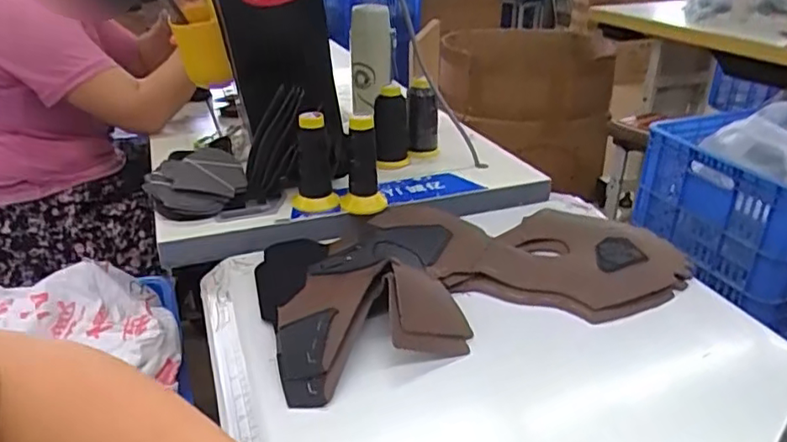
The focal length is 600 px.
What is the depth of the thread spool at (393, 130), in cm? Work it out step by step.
Endpoints: (389, 84), (393, 168)
Real span ~ 12.9 cm
Span in pixels = sqrt((393 - 389)**2 + (168 - 84)**2) = 84 px
Distance from the camera = focal length * real span / span in pixels = 600 * 12.9 / 84 = 92.1 cm
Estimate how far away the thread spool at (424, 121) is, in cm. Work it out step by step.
Endpoints: (421, 76), (424, 157)
Real span ~ 12.8 cm
Span in pixels = sqrt((424 - 421)**2 + (157 - 76)**2) = 81 px
Distance from the camera = focal length * real span / span in pixels = 600 * 12.8 / 81 = 94.8 cm
